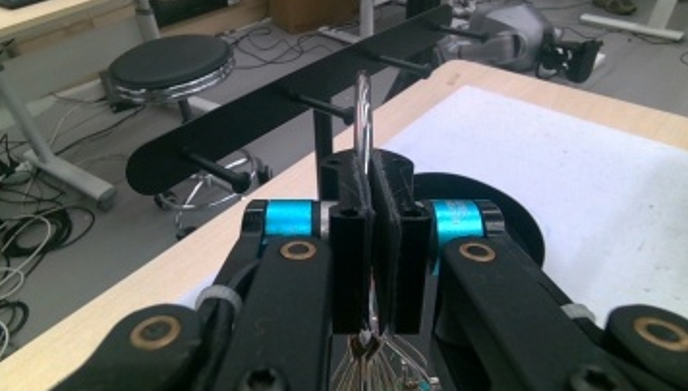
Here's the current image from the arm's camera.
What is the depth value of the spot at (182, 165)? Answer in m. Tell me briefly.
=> The camera sees the spot at (182, 165) at a depth of 0.182 metres.
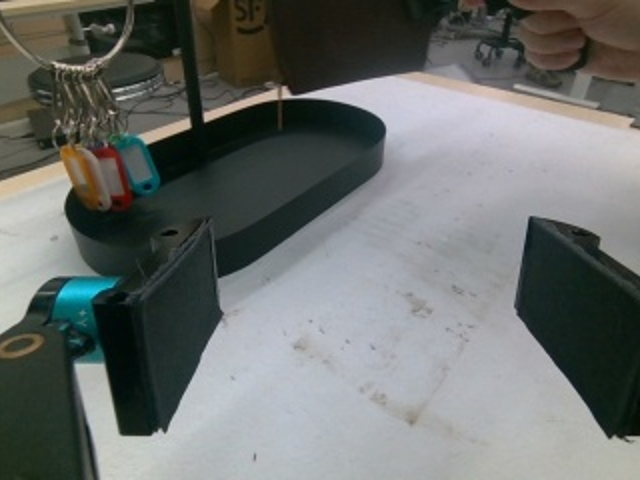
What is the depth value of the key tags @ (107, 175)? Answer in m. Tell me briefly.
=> The camera sees the key tags @ (107, 175) at a depth of 0.304 metres.
